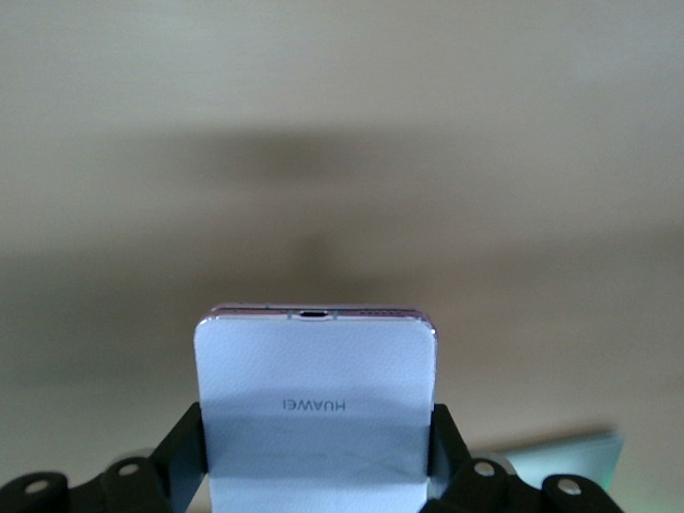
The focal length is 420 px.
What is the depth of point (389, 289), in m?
0.304
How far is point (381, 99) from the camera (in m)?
0.254
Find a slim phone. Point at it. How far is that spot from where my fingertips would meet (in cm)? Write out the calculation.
Where the fingertips would meet: at (319, 417), depth ≈ 16.4 cm
Slim phone: at (316, 394), depth ≈ 12.7 cm
Ahead = object depth - fingertip depth = 12.7 - 16.4 = -3.7 cm
Right of the fingertips ≈ 0.2 cm
Down from the fingertips ≈ -2.1 cm
Straight-line distance = √(ahead² + right² + down²) = √((-3.7)² + 0.2² + (-2.1)²) = 4.3 cm
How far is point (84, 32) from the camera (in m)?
0.211
